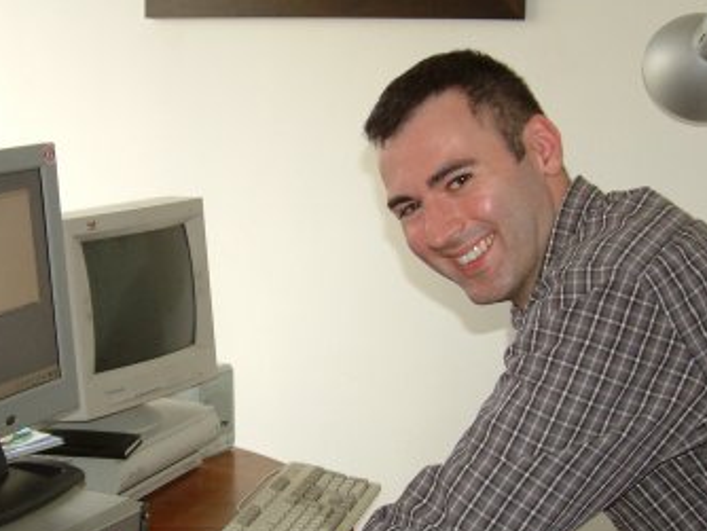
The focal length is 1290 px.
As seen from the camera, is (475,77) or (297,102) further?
(297,102)

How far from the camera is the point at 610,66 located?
269 centimetres

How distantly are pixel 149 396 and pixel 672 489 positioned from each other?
3.48 ft

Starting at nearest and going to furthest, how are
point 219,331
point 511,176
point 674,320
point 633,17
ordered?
point 674,320 → point 511,176 → point 633,17 → point 219,331

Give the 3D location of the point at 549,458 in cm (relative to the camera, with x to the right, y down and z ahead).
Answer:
(19, 19, 127)

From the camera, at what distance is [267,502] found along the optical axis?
1.99m

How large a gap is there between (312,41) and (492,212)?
1.46 metres

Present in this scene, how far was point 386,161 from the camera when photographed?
1652 mm

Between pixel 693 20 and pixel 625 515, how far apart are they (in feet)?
3.08

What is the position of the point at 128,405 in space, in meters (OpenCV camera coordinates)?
(-0.39, 0.24, 2.19)

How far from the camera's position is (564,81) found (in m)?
2.73

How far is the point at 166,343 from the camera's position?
2.28 metres

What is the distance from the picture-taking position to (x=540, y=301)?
136 centimetres

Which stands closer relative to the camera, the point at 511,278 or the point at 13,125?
the point at 511,278

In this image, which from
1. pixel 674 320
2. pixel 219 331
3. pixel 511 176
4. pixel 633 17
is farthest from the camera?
pixel 219 331

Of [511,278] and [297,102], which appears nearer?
[511,278]

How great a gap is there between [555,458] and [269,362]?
1898mm

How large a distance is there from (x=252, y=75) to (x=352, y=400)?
800 mm

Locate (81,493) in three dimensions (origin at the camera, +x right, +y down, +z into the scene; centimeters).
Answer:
(-35, 29, 161)

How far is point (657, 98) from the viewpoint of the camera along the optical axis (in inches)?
85.4

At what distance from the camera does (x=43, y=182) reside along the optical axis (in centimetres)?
178

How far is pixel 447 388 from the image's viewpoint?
2.91 m
